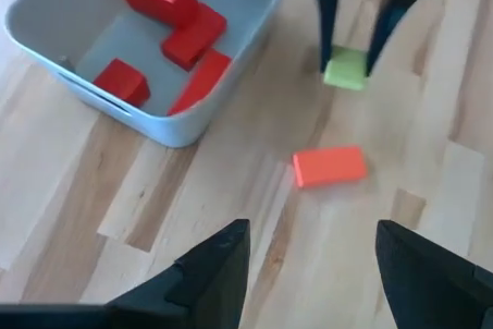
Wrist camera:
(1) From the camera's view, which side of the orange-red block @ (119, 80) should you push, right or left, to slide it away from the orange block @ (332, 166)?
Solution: right
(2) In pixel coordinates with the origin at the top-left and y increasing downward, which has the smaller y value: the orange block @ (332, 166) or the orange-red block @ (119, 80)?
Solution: the orange-red block
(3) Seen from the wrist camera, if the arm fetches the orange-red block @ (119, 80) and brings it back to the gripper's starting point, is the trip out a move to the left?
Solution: yes
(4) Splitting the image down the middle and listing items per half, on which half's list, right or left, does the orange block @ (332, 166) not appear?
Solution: left
